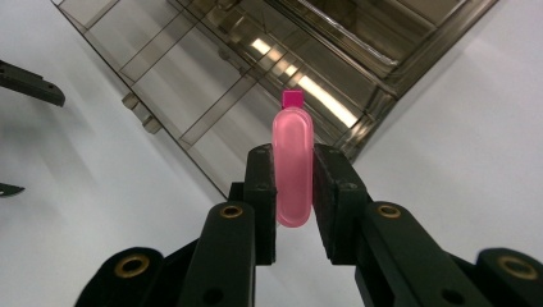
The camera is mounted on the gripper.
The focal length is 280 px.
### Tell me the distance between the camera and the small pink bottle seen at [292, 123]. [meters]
0.093 m.

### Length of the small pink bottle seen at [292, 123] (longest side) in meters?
0.049 m.

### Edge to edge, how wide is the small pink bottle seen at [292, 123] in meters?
0.013 m.

